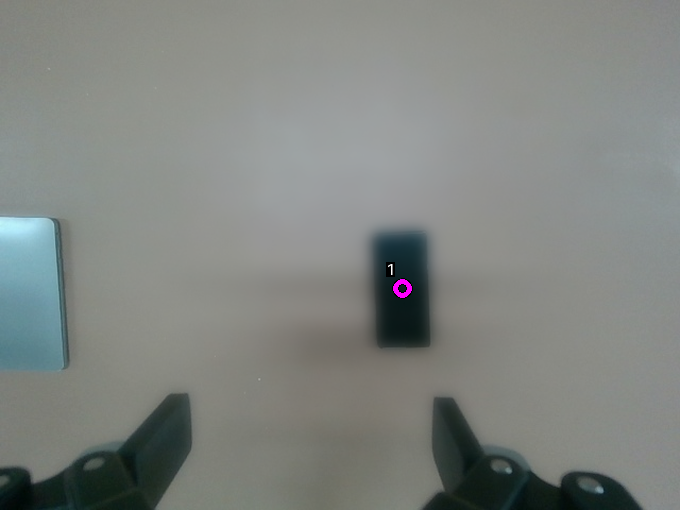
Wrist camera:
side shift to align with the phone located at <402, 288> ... Right 9.3 cm
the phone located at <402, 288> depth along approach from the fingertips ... 38.0 cm
